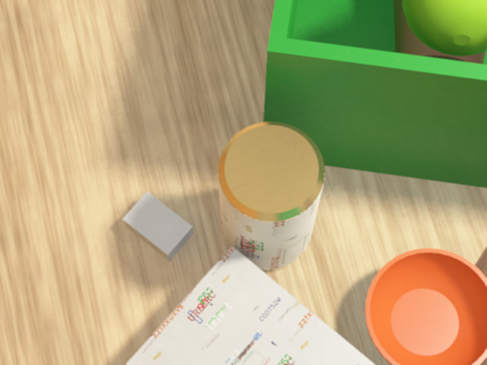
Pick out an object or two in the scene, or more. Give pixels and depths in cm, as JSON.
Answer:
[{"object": "can", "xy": [269, 192], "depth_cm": 59.6}]

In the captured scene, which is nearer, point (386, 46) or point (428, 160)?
point (428, 160)

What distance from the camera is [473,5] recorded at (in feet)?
2.001

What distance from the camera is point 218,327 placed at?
640 millimetres

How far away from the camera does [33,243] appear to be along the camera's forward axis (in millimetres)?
711

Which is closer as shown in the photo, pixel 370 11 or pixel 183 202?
pixel 183 202

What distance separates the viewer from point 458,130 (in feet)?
2.096

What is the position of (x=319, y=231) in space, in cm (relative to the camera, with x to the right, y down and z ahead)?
(5.5, 3.6, 71.5)

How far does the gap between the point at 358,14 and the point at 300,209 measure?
0.239 metres

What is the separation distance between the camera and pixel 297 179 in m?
0.599

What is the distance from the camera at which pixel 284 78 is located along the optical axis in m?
0.606

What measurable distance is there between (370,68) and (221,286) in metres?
0.178

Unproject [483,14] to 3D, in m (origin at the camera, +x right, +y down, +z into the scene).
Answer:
(0.150, -0.105, 0.613)

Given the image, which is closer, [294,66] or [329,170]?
[294,66]

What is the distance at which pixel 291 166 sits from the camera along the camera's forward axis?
0.602 meters

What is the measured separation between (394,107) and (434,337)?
0.565 ft

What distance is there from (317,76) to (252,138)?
0.056m

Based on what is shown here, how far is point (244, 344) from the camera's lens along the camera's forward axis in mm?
636
